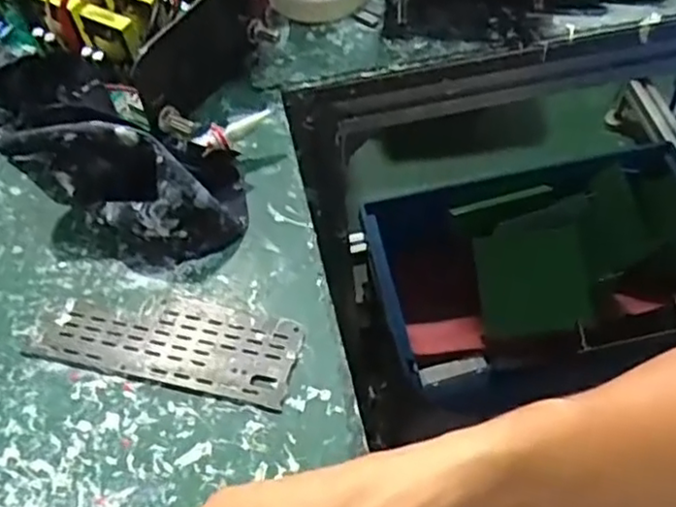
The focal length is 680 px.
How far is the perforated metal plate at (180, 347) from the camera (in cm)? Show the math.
Edge pixels: (42, 325), (289, 381)
Real size ~ 14.8 cm
Size in pixels = sqrt((289 - 42)**2 + (381 - 325)**2) = 253 px
Depth = focal length * real size / size in pixels = 680 * 14.8 / 253 = 39.8 cm
